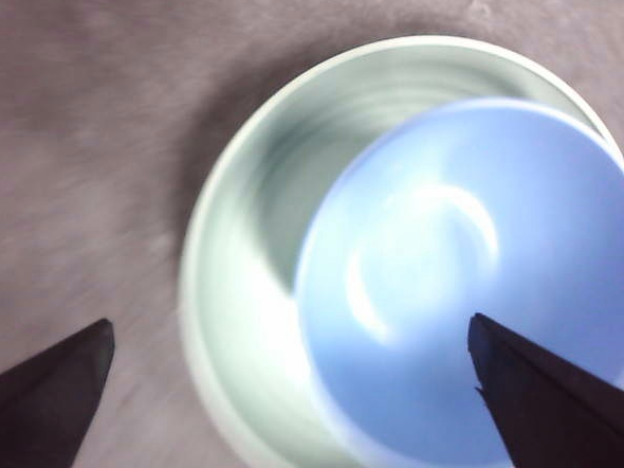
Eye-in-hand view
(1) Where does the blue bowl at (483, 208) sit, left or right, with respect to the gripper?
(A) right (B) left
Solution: (A)
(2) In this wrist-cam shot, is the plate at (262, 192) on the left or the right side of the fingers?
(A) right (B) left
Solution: (B)
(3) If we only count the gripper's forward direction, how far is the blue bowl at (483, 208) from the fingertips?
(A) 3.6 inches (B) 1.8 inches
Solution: (A)
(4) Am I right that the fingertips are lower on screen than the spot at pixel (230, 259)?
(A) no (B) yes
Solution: (B)
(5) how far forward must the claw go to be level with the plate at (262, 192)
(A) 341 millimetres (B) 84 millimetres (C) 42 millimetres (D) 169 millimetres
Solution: (B)
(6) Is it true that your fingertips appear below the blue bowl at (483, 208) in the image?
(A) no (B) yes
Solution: (B)
